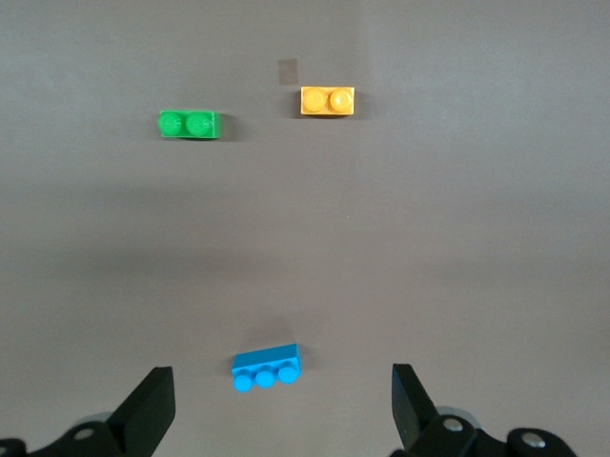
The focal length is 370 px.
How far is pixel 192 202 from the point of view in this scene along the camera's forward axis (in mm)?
496

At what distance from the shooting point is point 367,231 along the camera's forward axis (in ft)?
1.68

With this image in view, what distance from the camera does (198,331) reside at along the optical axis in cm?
54.6

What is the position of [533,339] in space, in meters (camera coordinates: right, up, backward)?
(0.347, -0.165, -0.565)

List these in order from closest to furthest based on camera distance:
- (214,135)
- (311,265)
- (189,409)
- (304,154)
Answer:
1. (214,135)
2. (304,154)
3. (311,265)
4. (189,409)

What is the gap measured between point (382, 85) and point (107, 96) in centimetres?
34.6

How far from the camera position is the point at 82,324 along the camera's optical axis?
0.54m

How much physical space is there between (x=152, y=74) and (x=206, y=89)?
2.63 inches

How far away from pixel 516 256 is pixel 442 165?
0.579 ft

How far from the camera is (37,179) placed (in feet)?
1.58

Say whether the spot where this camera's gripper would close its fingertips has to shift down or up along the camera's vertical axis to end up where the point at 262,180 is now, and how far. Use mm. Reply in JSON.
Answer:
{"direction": "up", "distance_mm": 132}

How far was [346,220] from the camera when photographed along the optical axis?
0.51 meters

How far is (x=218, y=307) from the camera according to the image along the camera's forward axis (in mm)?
537

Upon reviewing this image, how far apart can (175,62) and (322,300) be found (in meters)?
0.37

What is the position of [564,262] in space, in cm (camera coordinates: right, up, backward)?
(37.3, -4.3, -53.3)

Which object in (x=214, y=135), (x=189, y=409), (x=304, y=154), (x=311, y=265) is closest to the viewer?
(x=214, y=135)

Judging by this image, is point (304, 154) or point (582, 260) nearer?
point (304, 154)

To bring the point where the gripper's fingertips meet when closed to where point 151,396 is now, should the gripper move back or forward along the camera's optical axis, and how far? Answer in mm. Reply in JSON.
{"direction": "back", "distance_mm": 36}

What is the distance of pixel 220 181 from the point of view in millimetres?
490

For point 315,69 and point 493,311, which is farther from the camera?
point 493,311

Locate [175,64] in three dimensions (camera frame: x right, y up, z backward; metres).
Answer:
(-0.162, 0.207, -0.451)

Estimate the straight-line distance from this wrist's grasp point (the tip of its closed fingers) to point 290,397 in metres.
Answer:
0.46

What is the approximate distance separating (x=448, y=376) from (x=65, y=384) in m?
0.59

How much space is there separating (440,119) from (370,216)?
0.509 feet

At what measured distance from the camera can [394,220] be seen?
0.51 meters

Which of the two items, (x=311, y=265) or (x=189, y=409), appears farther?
(x=189, y=409)

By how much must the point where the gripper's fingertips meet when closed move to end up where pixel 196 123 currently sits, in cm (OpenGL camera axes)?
(-11.8, 18.9, -26.2)
